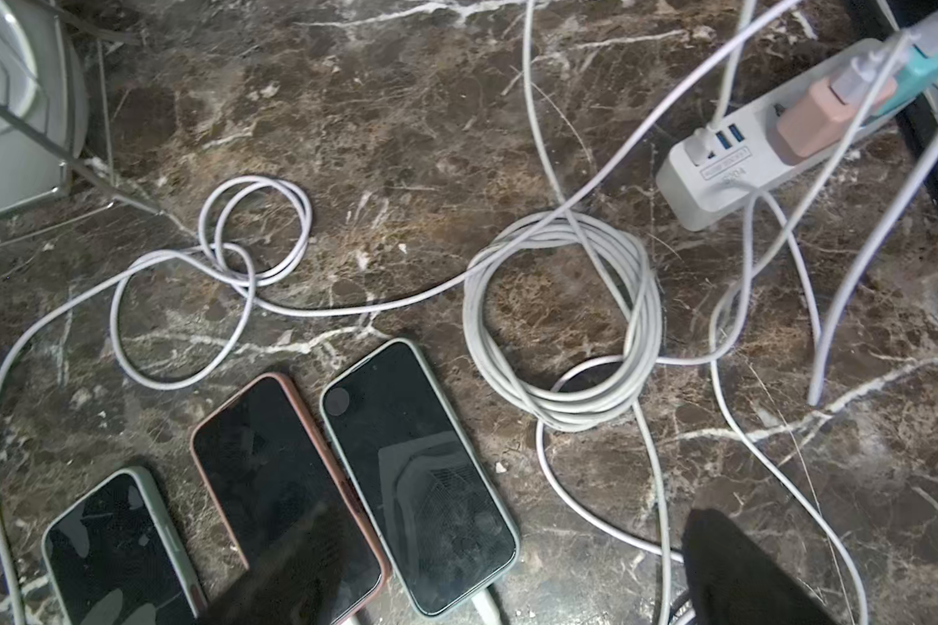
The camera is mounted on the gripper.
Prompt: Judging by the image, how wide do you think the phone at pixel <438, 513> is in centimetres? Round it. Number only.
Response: 7

